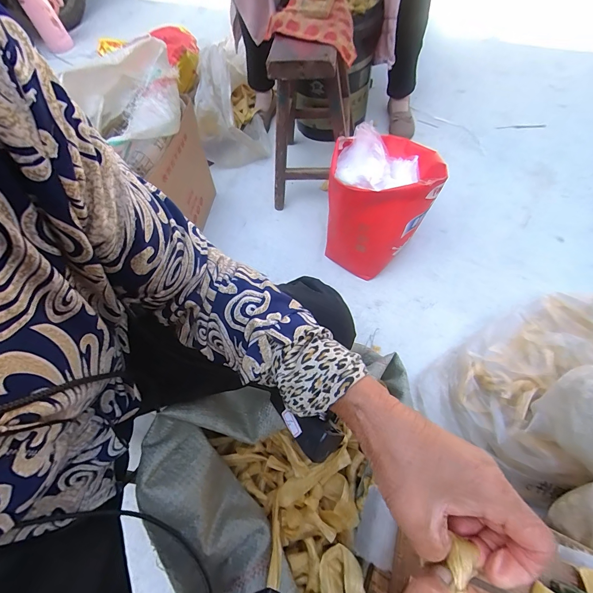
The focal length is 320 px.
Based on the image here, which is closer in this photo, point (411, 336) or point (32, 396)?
point (32, 396)

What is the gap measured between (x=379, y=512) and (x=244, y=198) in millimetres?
951

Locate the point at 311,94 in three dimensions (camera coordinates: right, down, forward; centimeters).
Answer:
(4.9, -64.4, 100.6)

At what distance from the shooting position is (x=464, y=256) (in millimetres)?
885

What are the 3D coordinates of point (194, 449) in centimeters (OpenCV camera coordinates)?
(-13.6, 20.6, 42.3)

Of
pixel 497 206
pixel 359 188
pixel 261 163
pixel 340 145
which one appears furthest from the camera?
pixel 261 163

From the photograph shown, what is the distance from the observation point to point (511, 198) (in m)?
0.978

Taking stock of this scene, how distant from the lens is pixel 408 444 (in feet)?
0.658

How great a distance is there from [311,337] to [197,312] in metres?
0.115

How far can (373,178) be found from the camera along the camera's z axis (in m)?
0.658

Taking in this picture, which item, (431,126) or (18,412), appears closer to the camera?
(18,412)

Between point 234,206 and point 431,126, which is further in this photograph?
point 431,126

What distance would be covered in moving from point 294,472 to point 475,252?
77.1cm

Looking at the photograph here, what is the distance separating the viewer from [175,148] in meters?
0.742

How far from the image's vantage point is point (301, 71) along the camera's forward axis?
25.17 inches

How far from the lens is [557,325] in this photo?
0.745 meters

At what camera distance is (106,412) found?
0.347 metres

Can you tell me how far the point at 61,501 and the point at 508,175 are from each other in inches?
51.89

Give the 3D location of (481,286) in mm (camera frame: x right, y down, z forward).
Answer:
(494, -25, 842)

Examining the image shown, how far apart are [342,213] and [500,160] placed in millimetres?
710

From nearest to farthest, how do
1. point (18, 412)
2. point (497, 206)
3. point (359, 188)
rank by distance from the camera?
point (18, 412) → point (359, 188) → point (497, 206)

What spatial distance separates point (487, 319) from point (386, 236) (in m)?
0.337

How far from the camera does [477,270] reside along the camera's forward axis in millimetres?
869
